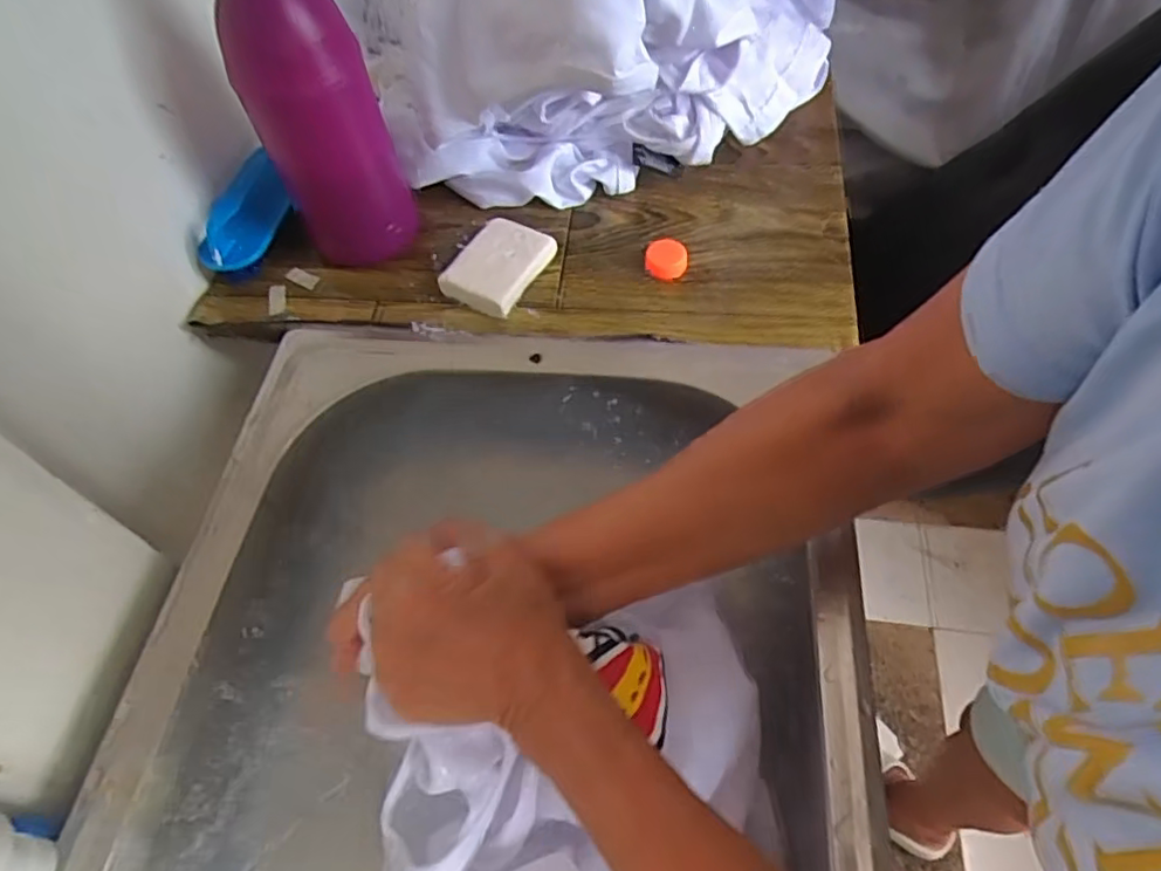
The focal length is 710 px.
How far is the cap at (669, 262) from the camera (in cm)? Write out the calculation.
Endpoints: (643, 259), (689, 259)
Actual span: about 3.5 cm
Apparent span = 689 - 643 = 46 px
Distance = focal length * actual span / apparent span = 710 * 3.5 / 46 = 54.0 cm
